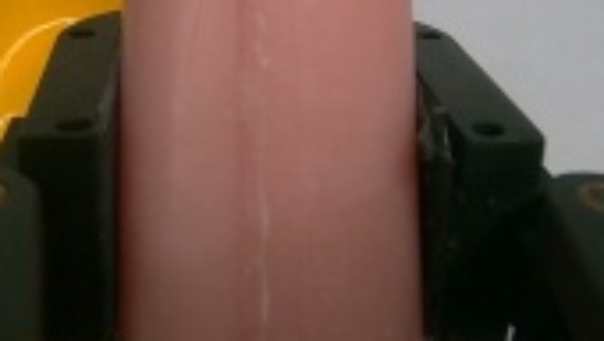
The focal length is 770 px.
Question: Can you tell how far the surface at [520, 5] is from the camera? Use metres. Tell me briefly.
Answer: The surface at [520, 5] lies at roughly 0.216 m from the camera.

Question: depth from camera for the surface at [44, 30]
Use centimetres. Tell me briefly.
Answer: The surface at [44, 30] sits 16.4 cm from the camera.

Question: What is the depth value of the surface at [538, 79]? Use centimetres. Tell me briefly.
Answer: The z-distance from the camera to the surface at [538, 79] is 21.3 cm.

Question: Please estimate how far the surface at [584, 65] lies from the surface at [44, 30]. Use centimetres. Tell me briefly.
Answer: The surface at [584, 65] and the surface at [44, 30] are 14.2 cm apart.

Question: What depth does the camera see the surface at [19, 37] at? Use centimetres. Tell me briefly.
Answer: From the lens, the surface at [19, 37] is about 16.1 cm away.

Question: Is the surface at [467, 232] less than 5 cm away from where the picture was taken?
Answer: no

